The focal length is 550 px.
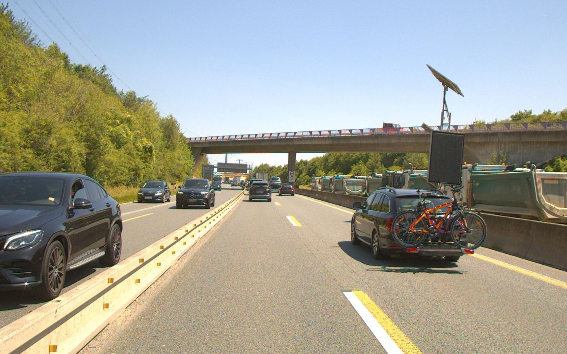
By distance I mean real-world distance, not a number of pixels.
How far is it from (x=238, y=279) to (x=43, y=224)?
2.96 m

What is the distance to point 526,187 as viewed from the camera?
1958cm

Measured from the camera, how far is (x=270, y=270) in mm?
9572

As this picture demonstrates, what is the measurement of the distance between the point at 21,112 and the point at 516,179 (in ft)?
99.9

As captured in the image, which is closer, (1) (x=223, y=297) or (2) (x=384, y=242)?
(1) (x=223, y=297)

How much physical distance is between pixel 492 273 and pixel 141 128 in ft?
181

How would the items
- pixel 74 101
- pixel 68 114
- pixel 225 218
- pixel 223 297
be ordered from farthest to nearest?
pixel 74 101
pixel 68 114
pixel 225 218
pixel 223 297

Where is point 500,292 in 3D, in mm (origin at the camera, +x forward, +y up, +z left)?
(7936, -1596, -3155)

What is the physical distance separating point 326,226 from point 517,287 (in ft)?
36.4

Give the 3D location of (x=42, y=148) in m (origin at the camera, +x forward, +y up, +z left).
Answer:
(32.00, 1.59, 14.24)

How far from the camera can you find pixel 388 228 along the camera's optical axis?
9750 mm

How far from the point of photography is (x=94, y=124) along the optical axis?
42004mm

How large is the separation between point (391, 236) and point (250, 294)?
3.31 m

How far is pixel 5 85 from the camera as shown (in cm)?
3555

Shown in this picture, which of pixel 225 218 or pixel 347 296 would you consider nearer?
pixel 347 296

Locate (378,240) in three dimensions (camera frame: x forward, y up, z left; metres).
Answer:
(11.36, -1.26, -1.97)

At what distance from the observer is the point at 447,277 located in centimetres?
906

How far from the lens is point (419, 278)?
9097 mm

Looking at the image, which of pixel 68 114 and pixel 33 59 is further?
pixel 33 59

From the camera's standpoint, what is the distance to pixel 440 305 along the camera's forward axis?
22.9 ft

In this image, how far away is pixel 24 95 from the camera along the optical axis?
37107 mm

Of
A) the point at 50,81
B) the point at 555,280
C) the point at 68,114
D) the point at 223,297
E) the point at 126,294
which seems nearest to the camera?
the point at 126,294

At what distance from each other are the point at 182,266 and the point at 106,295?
4152 millimetres
